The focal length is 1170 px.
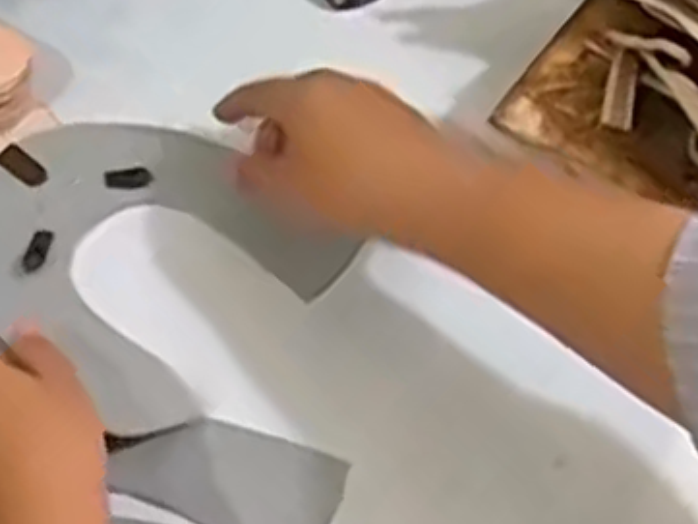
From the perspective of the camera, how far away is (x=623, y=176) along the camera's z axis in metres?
0.49

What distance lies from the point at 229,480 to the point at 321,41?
23.8 centimetres

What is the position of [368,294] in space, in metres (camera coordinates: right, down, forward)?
(0.008, 0.014, 0.513)

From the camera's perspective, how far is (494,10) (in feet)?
2.00

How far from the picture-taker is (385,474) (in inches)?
18.66

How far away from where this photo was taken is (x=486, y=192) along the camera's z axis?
42.6 cm

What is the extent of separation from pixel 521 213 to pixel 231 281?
152mm

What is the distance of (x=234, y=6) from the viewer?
0.61m

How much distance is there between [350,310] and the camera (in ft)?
1.68

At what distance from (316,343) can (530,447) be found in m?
0.10

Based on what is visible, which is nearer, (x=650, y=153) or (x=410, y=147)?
(x=410, y=147)

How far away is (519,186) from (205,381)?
0.16m

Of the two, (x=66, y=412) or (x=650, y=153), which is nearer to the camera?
(x=66, y=412)

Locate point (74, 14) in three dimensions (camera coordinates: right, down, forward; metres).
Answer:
(-0.142, -0.127, 0.600)

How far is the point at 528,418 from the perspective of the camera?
481 mm

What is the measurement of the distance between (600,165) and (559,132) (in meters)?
0.02

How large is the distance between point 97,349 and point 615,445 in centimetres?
22.0

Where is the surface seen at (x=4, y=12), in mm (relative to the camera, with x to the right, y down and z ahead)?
(-174, -126, 587)

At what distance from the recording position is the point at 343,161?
0.45 meters

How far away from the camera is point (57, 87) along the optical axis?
57.7 centimetres

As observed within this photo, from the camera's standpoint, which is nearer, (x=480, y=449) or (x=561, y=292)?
(x=561, y=292)
